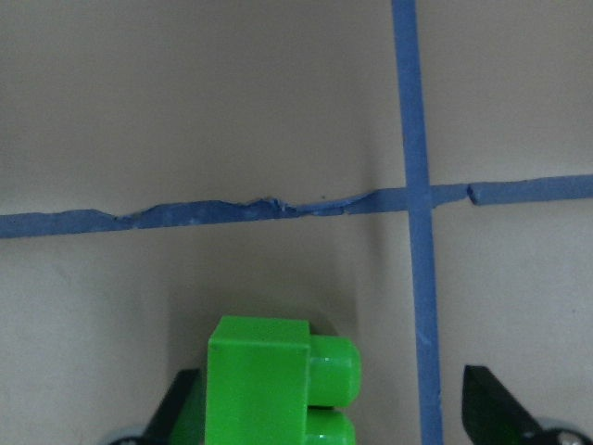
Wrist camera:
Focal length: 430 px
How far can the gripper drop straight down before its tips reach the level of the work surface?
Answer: around 2.9 cm
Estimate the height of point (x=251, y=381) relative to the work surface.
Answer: around 3.3 cm
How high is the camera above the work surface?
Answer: around 18.4 cm
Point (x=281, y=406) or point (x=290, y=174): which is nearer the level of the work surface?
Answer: point (x=290, y=174)
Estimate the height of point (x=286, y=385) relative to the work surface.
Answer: around 3.2 cm
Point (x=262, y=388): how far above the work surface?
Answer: around 3.3 cm
